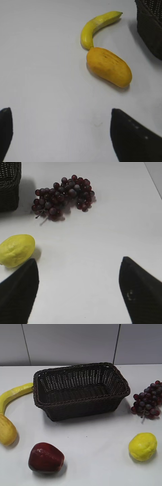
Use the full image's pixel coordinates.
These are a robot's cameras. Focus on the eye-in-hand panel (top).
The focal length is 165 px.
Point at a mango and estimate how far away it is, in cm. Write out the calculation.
Pixel: (109, 67)
Edge pixels: (87, 54), (131, 78)
Size in the image = √((131 - 87)² + (78 - 54)²) = 50 px
True size ≈ 10.9 cm
Distance = focal length · true size / size in the image = 165 · 10.9 / 50 = 36.0 cm
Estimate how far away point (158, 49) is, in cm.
39.0
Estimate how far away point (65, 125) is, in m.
0.33
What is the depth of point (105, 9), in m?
0.58
